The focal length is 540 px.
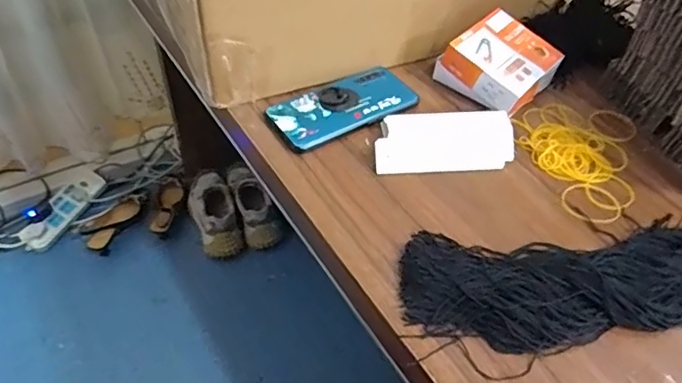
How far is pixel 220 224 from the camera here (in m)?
1.308

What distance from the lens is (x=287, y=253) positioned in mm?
1314

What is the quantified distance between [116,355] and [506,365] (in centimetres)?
104.3

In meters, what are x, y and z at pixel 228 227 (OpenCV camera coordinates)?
(-0.276, 0.090, 1.316)

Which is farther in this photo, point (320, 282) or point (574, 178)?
point (320, 282)

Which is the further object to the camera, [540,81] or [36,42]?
[36,42]

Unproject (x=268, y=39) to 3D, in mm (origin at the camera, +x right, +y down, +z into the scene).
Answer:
(-72, -153, 539)

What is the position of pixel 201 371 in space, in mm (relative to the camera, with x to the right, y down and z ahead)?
(-312, 403, 1192)

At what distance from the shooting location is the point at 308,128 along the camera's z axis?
54.5 cm

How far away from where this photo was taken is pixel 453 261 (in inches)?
17.08

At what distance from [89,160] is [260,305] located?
0.575 m

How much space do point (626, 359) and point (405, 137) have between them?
268 mm

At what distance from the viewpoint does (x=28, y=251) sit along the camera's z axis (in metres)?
1.301

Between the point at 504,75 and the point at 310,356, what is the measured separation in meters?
0.828

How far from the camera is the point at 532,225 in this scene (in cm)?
48.6

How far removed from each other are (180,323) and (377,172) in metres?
0.886

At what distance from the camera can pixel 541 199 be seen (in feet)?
1.676

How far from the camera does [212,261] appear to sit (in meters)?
1.319

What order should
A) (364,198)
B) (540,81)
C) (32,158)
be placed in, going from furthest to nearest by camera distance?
(32,158) > (540,81) > (364,198)

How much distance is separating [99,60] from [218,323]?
0.700m

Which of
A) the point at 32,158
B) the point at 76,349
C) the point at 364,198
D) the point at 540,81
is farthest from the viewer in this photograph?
the point at 32,158

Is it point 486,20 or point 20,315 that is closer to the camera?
point 486,20

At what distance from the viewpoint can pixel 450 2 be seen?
606mm
